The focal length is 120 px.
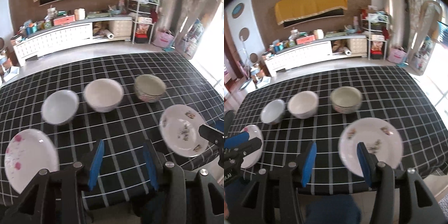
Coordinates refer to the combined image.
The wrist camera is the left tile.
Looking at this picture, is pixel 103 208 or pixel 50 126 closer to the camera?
pixel 103 208

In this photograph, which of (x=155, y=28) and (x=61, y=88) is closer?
(x=61, y=88)

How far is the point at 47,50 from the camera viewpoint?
1337 millimetres

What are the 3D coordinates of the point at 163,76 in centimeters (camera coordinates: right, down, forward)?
(22.8, -16.0, 48.2)

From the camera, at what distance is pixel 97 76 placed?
18.40 inches

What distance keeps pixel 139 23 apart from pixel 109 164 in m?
1.795

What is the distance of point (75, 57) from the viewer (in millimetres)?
1355

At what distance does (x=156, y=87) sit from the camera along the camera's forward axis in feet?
1.208

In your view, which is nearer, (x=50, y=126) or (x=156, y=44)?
(x=50, y=126)

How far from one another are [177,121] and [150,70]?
0.283 metres

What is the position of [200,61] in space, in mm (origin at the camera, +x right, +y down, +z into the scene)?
(1497, -876, 1484)

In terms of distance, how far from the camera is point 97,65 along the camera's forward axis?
51.2 centimetres

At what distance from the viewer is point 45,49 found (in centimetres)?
131.5

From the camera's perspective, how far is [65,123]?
1.026ft

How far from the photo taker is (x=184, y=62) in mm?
577

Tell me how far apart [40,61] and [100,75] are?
1423 mm

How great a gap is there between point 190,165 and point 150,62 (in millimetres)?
495

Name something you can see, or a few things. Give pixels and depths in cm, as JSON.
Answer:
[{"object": "table", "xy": [121, 128], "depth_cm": 34.2}, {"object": "long white cabinet", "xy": [53, 36], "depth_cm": 120.9}]
